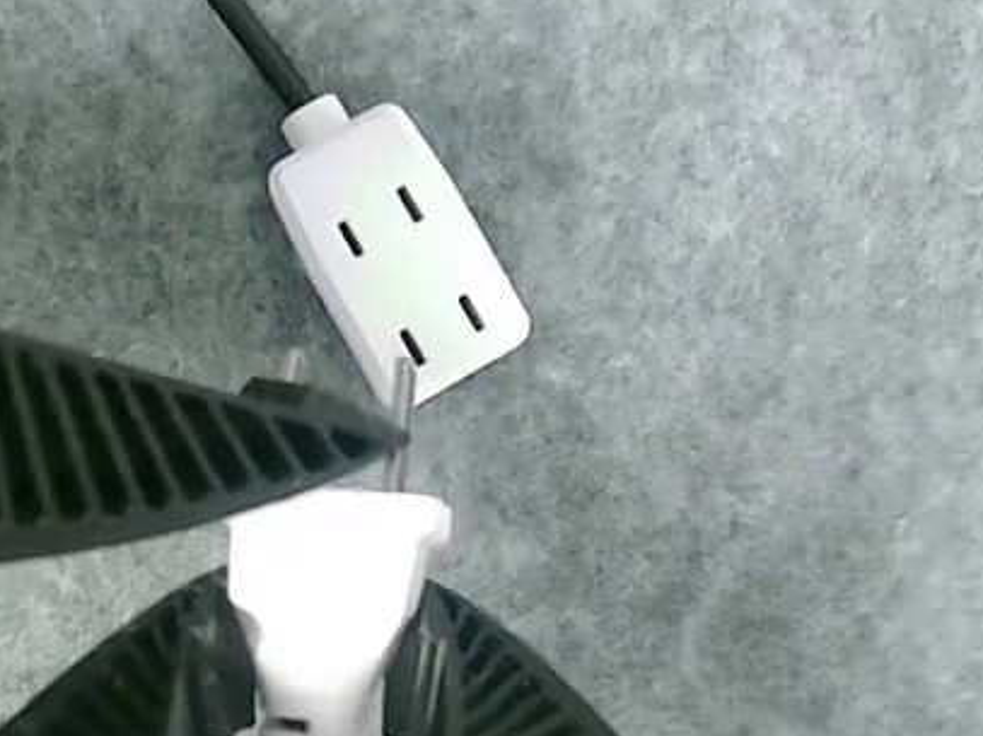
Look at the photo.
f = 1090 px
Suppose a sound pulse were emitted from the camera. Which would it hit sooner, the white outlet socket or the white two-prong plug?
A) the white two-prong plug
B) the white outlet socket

A)

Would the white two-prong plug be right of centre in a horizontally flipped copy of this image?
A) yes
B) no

A)

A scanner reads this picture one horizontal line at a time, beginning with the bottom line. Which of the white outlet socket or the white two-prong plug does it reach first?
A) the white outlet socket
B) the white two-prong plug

B)

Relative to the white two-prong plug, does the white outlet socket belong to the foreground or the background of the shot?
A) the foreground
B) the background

B)

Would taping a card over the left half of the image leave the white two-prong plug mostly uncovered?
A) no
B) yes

A)

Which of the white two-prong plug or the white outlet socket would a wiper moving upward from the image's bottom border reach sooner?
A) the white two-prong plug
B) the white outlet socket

A)

